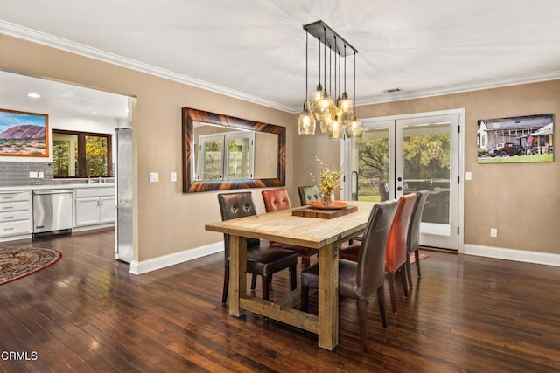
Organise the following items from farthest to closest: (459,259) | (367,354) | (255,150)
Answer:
(255,150) → (459,259) → (367,354)

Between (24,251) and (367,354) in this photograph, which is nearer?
(367,354)

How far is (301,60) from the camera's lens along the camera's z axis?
11.7 feet

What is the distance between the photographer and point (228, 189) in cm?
495

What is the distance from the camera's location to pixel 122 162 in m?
4.22

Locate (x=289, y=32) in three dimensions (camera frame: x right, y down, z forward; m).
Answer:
(0.08, -1.38, 2.86)

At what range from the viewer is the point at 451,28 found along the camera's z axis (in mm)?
2783

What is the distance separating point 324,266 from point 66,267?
11.5 ft

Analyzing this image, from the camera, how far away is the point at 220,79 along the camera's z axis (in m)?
4.27

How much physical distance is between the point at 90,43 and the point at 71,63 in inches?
11.2

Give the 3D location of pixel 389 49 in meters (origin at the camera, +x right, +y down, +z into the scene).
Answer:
(1.12, -1.40, 3.26)

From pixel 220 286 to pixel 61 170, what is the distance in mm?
5418

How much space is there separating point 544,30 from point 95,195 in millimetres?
7303

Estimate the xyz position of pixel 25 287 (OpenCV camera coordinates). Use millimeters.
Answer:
(-2613, 1043, 3275)

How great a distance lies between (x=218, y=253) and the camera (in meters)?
4.73

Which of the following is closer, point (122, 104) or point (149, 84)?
point (149, 84)

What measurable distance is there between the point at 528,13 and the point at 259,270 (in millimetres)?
2985

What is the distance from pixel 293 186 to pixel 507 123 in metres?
3.58

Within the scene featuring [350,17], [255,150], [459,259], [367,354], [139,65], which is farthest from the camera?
[255,150]

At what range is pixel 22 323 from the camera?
2504mm

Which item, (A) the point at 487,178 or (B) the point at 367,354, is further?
(A) the point at 487,178

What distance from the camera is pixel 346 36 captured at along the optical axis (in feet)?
9.66

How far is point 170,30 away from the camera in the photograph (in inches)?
111
